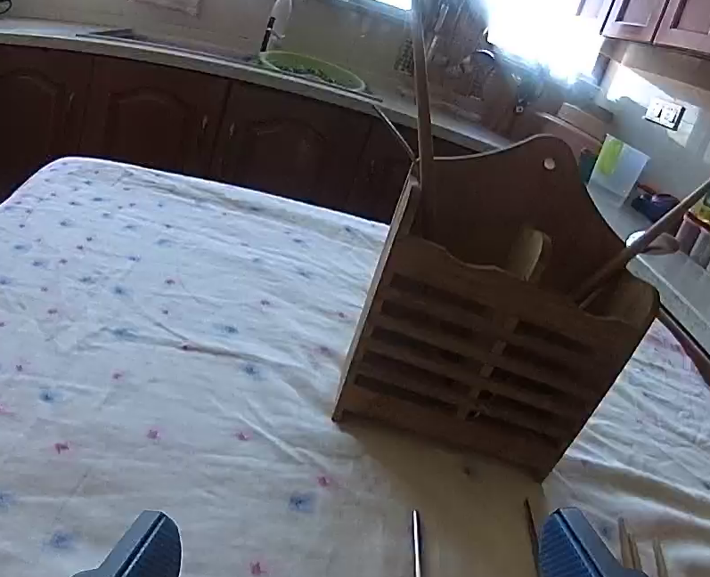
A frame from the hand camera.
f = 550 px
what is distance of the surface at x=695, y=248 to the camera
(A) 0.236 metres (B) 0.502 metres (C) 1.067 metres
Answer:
(C)
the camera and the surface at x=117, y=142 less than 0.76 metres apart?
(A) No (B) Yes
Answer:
(A)
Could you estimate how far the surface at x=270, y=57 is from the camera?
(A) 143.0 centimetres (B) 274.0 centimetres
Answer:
(A)
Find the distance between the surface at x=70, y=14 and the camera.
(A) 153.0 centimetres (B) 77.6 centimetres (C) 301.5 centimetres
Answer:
(A)
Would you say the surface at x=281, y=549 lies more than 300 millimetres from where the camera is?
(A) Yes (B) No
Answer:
(B)
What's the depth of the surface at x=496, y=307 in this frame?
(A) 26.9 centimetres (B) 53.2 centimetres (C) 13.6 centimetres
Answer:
(A)
